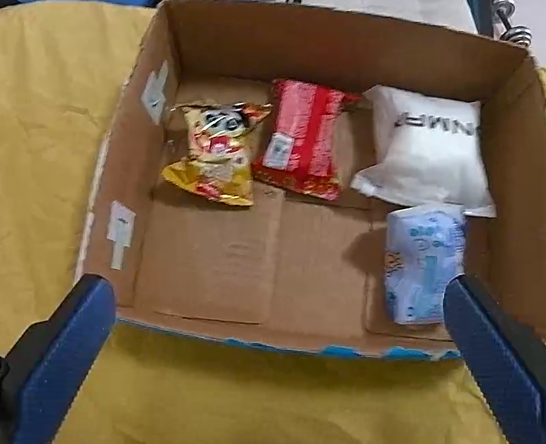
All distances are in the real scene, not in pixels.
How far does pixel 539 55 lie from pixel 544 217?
1411 mm

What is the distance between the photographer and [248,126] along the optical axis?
0.343 m

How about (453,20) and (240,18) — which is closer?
(240,18)

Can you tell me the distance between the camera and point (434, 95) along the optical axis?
1.213 feet

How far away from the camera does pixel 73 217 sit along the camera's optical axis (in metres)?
0.352

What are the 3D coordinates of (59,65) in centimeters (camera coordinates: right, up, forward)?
(-23.6, 16.3, 39.0)

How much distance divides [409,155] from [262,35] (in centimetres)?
15.8

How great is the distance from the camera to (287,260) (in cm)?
35.1

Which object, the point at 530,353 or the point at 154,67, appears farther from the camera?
the point at 154,67

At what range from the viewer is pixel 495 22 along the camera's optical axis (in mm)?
1233

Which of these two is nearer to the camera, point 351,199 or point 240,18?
point 240,18

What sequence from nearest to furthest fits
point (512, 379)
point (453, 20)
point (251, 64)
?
point (512, 379)
point (251, 64)
point (453, 20)

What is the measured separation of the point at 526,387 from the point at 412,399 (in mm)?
291

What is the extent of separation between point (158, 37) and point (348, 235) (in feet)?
0.756

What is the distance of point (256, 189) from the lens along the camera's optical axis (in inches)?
14.31

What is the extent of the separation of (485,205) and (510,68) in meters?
0.126

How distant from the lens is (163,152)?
0.364m

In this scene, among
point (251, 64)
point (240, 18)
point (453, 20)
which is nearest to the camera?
point (240, 18)

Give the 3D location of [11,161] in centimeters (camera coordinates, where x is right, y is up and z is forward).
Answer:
(-26.0, 5.0, 35.4)

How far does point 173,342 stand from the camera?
0.333 meters

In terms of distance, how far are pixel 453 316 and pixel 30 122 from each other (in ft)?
1.357

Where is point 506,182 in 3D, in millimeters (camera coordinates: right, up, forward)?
(208, 28, 329)

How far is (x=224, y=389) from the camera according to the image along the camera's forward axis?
0.326 meters
